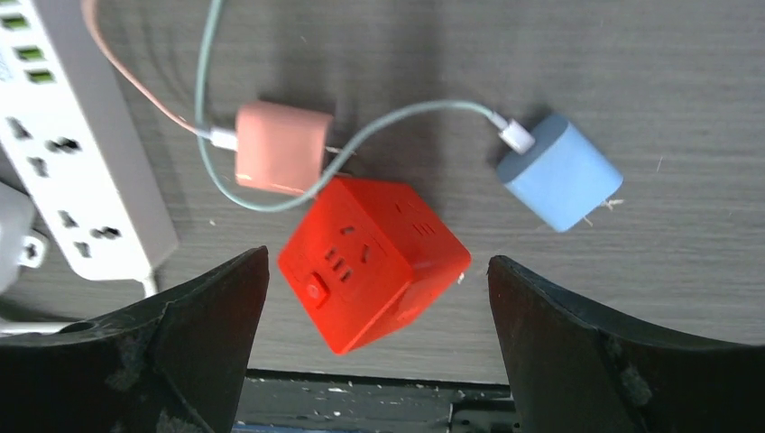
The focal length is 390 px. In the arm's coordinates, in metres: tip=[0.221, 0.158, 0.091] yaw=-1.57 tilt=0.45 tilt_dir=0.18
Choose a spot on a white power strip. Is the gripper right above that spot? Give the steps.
White power strip: at (72, 148)
Going straight down, the gripper lands at: (379, 249)
Gap right in the image ≈ -0.155 m
Gap up in the image ≈ 0.027 m
Image right, in the arm's axes = (cos(yaw), sin(yaw)) = (cos(-1.57), sin(-1.57)) = (0.001, -1.000)
Image up, in the arm's axes = (-sin(yaw), cos(yaw)) = (1.000, 0.001)
Move = gap right * image right + gap up * image up = -0.155 * (0.001, -1.000) + 0.027 * (1.000, 0.001) = (0.027, 0.155) m
New position = tip + move = (0.221, 0.158) + (0.027, 0.155) = (0.248, 0.313) m
Distance to move = sqrt(0.027^2 + 0.155^2) = 0.157 m
Lined up (within 0.02 m)? 0.157 >= 0.02, so no
